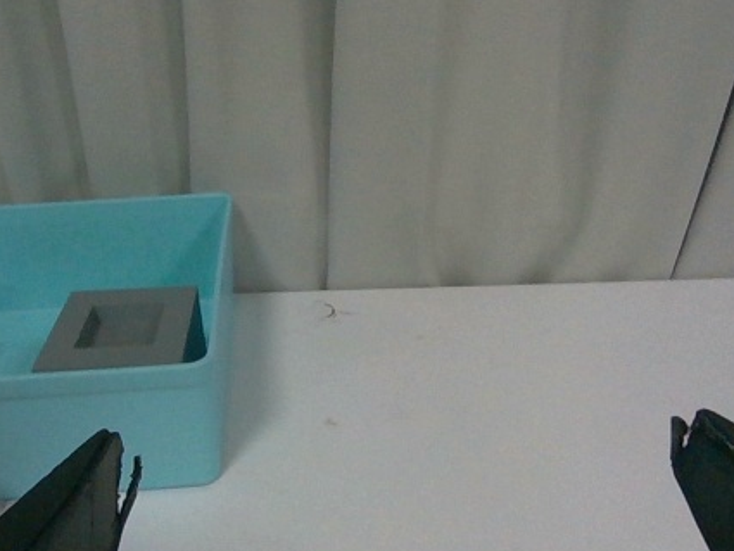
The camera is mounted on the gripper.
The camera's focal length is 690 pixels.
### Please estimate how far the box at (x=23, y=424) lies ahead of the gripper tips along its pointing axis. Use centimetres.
21.7

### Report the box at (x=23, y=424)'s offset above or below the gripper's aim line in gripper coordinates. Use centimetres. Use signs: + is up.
-19.3

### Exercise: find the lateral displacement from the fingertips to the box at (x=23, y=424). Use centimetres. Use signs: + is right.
-17.4

